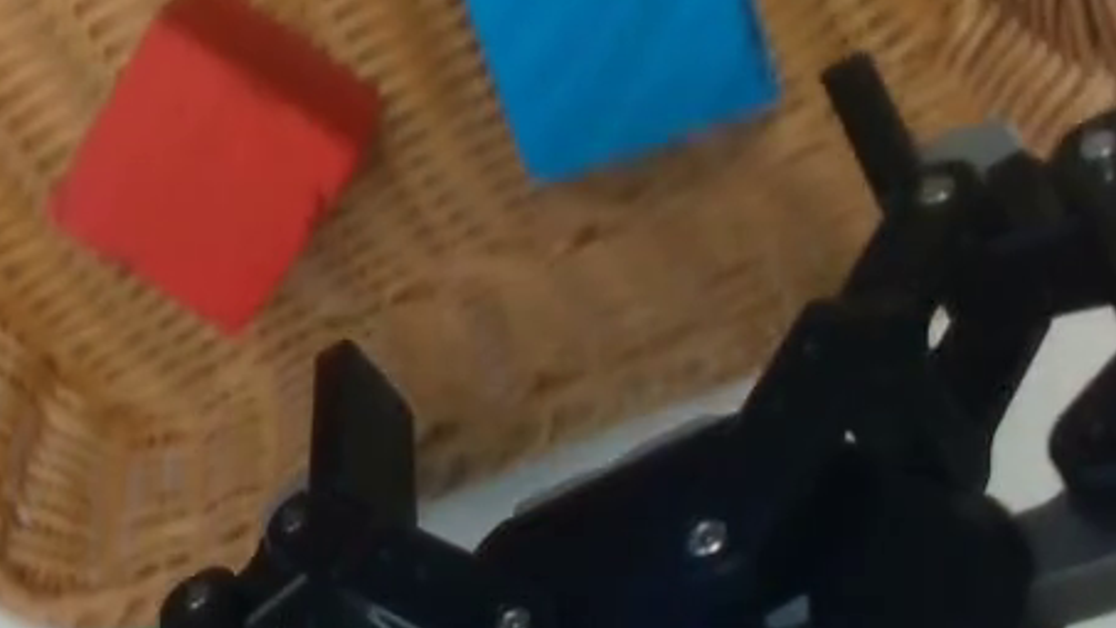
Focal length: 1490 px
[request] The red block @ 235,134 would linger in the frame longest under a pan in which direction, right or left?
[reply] Left
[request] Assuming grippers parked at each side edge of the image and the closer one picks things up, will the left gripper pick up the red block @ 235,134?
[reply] Yes
